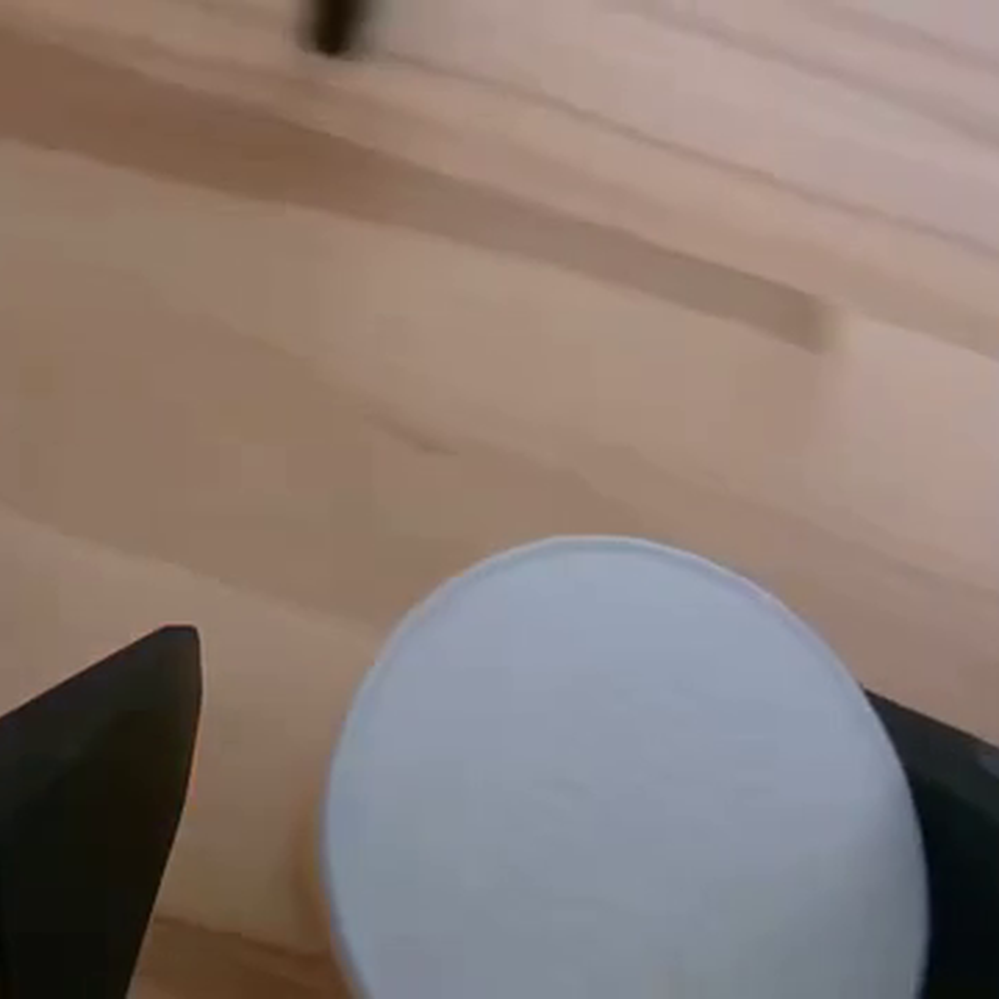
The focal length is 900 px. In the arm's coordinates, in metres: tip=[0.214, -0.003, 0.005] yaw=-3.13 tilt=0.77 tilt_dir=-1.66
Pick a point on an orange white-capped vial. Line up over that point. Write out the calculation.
Orange white-capped vial: at (625, 764)
Where the gripper would land: (456, 656)
Offset right in the image ≈ 0.006 m
Offset up in the image ≈ -0.017 m
Image right, in the arm's axes = (cos(yaw), sin(yaw)) = (cos(-3.13), sin(-3.13)) = (-1.000, -0.012)
Image up, in the arm's axes = (-sin(yaw), cos(yaw)) = (0.012, -1.000)
Move = offset right × image right + offset up × image up = 0.006 × (-1.000, -0.012) + (-0.017) × (0.012, -1.000) = (-0.006, 0.017) m
Target = tip + move = (0.214, -0.003) + (-0.006, 0.017) = (0.208, 0.014) m
Length of the move = √((-0.006)² + 0.017²) = 0.018 m
Lined up already (within 0.02 m)? 0.018 < 0.02, so yes
